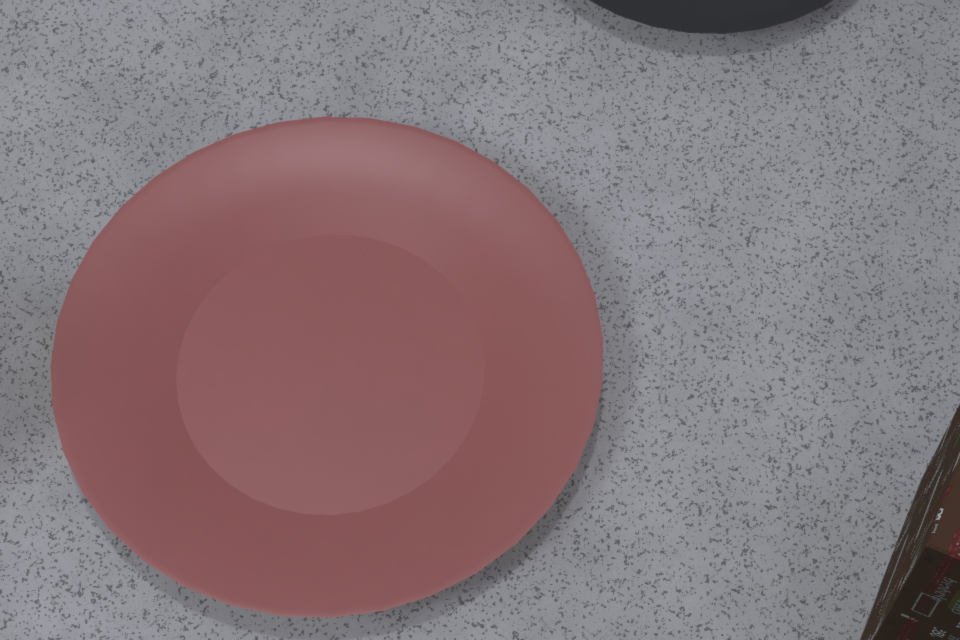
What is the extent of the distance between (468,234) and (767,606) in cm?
17.3

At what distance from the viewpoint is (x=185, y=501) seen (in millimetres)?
697

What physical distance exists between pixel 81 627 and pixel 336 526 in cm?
9.3

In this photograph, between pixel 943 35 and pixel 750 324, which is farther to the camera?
pixel 943 35

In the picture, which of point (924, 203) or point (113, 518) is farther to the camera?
point (924, 203)

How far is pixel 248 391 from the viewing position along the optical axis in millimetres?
723

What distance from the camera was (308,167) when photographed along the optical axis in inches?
29.62

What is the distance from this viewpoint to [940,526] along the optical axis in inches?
20.48

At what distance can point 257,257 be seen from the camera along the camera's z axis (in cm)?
74.7

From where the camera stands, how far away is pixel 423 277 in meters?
0.742

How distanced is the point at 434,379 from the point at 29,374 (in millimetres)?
147

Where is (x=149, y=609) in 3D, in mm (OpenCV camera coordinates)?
(-113, 99, 691)

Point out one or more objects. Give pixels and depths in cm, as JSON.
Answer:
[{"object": "plate", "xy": [327, 367], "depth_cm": 72.7}]

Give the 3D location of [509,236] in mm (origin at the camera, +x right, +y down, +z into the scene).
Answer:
(11, -31, 738)

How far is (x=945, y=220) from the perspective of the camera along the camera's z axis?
0.756m

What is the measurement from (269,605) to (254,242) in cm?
14.6

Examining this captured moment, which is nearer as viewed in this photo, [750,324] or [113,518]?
[113,518]

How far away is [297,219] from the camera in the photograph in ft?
2.462
